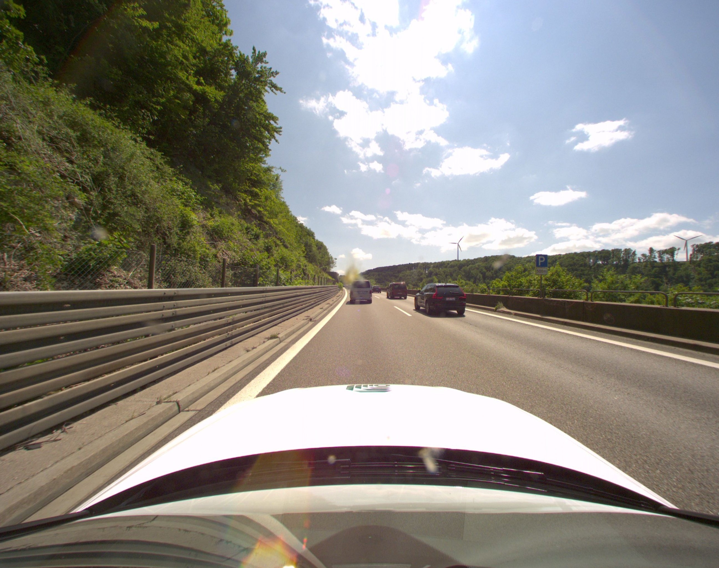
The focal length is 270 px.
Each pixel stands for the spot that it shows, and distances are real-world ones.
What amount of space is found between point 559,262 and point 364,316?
16904mm

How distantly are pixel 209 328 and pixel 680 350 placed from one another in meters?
9.97

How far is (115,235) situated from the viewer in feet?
20.1

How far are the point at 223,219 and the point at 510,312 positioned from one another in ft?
49.3

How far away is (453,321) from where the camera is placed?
11218 mm

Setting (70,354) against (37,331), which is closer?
(37,331)

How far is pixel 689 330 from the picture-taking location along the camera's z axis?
6.54 metres

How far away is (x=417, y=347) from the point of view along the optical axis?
21.8ft

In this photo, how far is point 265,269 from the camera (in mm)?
11991

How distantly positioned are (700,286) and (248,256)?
24.0 metres

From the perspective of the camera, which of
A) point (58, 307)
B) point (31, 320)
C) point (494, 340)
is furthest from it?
point (494, 340)

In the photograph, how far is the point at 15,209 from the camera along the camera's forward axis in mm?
4116

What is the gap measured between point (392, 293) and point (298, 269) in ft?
33.2

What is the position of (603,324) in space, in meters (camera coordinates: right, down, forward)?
(7.82, 1.35, 8.79)

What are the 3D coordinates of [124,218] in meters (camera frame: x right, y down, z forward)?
(-6.33, -1.66, 7.10)

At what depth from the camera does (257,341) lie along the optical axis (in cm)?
684

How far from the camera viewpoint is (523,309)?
13150 mm

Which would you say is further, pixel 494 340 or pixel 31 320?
pixel 494 340

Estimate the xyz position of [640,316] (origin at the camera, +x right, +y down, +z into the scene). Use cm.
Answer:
(791, 95, 771)

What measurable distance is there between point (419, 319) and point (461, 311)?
303 centimetres

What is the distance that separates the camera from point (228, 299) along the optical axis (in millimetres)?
5974

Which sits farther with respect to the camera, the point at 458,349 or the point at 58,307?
the point at 458,349

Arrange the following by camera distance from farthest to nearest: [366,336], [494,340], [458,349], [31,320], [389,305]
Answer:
[389,305]
[366,336]
[494,340]
[458,349]
[31,320]
